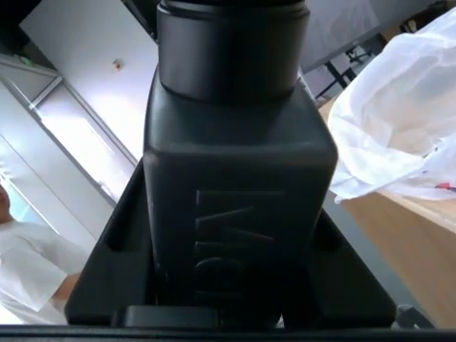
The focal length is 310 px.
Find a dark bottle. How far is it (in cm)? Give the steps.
Pixel: (240, 158)
Edges: (144, 154), (336, 153)
Size in the image = √((336 − 144)² + (154 − 153)²) = 192 px
Physical size ≈ 3.6 cm
Depth = focal length × physical size ÷ size in the image = 310 × 3.6 ÷ 192 = 5.8 cm
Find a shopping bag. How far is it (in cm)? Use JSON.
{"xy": [411, 118], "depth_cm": 46.8}
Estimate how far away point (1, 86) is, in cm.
261.8
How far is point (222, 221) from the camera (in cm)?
6.4
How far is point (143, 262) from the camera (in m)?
0.08
